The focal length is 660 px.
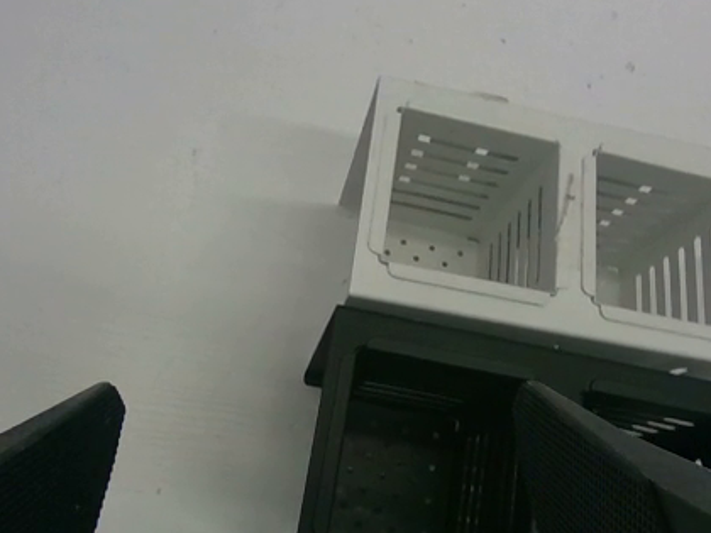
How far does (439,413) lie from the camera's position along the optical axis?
0.349 m

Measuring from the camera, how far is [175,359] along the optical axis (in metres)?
0.367

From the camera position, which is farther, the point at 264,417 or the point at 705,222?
the point at 264,417

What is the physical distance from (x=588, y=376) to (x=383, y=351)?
3.31 inches

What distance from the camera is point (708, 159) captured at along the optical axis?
316 mm

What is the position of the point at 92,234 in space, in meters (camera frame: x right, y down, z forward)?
(-0.154, -0.019, 0.386)

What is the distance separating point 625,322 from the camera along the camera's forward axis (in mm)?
274

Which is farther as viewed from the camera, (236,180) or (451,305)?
(236,180)

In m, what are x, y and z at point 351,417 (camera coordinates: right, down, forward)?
(-0.002, 0.081, 0.349)

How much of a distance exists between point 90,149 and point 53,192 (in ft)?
0.115

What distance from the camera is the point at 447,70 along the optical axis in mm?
474

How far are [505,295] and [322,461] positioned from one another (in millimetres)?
100

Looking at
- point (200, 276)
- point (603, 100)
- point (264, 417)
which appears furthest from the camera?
point (603, 100)

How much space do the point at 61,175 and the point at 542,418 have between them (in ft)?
1.166

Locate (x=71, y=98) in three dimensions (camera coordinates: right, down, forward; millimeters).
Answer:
(-177, -104, 417)

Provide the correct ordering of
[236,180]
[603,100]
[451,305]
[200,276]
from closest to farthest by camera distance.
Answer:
1. [451,305]
2. [200,276]
3. [236,180]
4. [603,100]

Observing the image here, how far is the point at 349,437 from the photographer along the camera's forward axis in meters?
0.346

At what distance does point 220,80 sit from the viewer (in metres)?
0.440

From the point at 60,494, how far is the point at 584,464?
86 mm

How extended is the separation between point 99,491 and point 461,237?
0.995 feet

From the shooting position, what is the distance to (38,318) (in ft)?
1.192

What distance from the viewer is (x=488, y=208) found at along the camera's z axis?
364mm

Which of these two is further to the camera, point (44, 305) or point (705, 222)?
point (44, 305)
